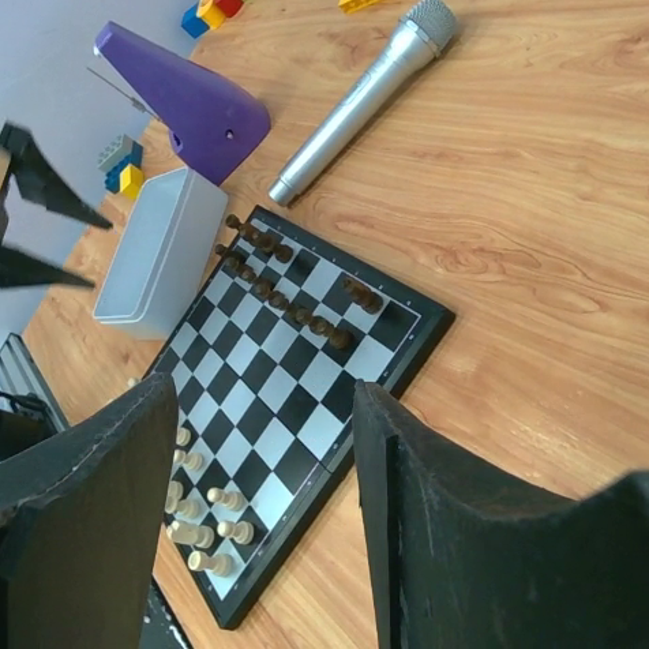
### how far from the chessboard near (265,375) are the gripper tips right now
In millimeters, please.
351

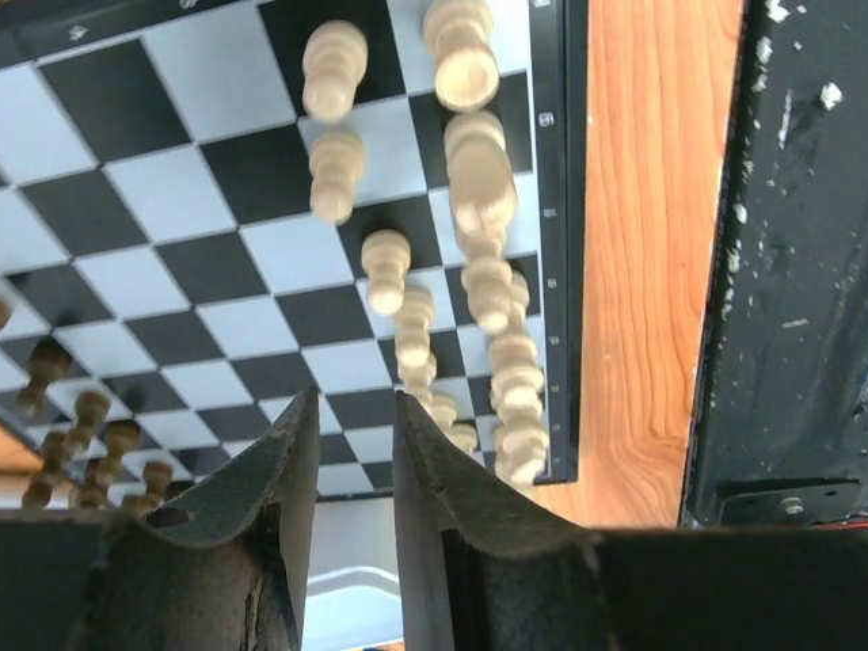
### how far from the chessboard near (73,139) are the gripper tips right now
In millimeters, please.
114

